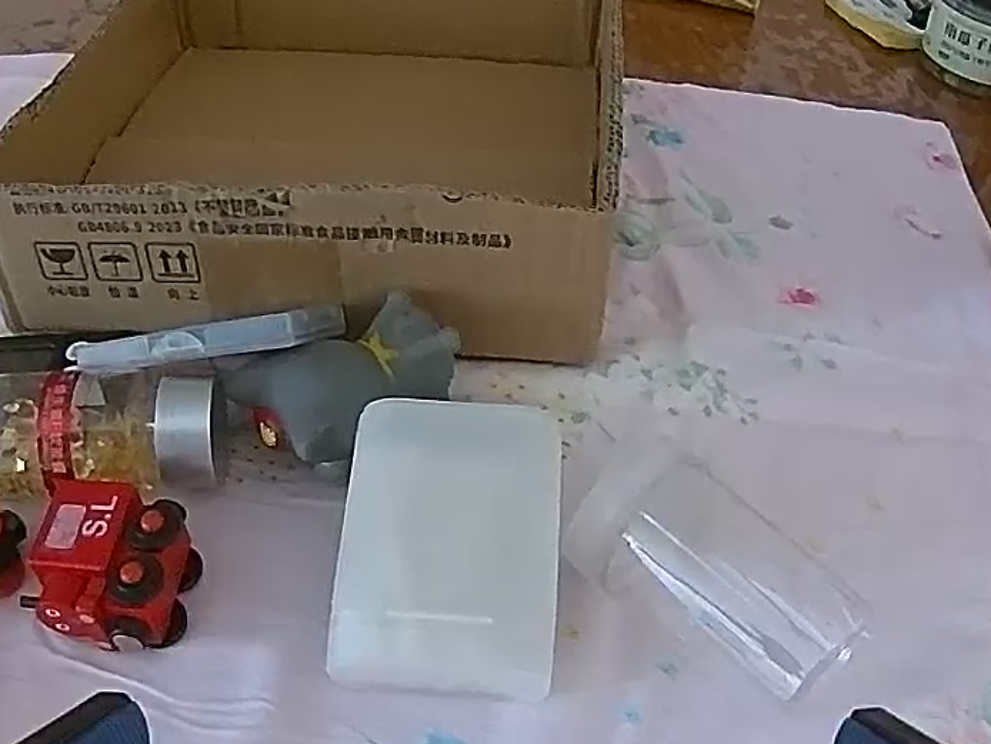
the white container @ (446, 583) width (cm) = 6
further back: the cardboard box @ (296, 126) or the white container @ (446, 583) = cardboard box
